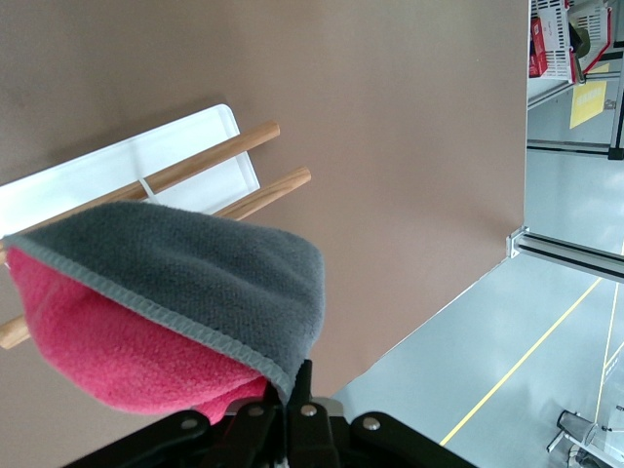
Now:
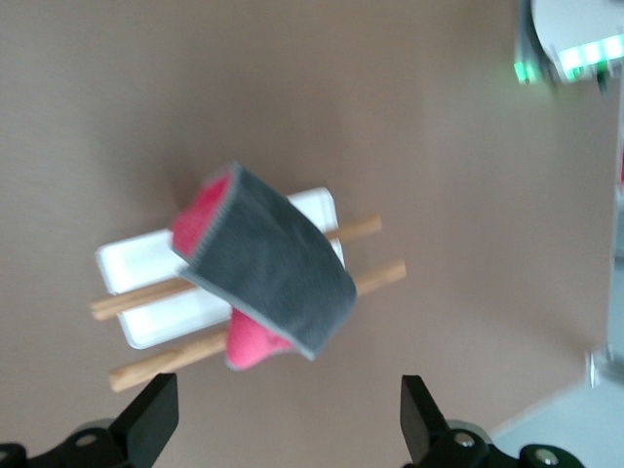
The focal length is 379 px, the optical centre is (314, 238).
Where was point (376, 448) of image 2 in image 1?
[323, 353]
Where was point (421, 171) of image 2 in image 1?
[329, 72]
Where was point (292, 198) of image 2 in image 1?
[188, 121]
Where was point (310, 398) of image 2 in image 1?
hidden
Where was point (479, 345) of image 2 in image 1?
[409, 244]
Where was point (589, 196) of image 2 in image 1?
[502, 83]
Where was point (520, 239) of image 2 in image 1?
[438, 135]
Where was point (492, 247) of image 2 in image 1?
[412, 146]
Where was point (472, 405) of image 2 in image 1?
[408, 299]
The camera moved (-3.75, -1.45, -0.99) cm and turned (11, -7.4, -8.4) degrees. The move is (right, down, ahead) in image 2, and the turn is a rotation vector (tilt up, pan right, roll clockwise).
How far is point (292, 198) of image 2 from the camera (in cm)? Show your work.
In image 1: (188, 121)
Lens distortion: small
Corrected for the turn = (188, 121) rotated by (-11, 7.4, 8.4) degrees = (256, 187)
Shift in x = 256 - 292 = -36 px
Pixels from centre = 256 - 314 = -58 px
Depth = (focal length × move right - pixels from centre × move ahead) / shift = (379 × (-3.75) - (-58) × (-0.99)) / (-36) = (-1421.25 - 57.42) / (-36) = -1478.67 / (-36) = 41.1 cm
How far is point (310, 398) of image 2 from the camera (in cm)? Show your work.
In image 1: hidden, so can't triangulate
Estimated depth ≈ 46.5 cm
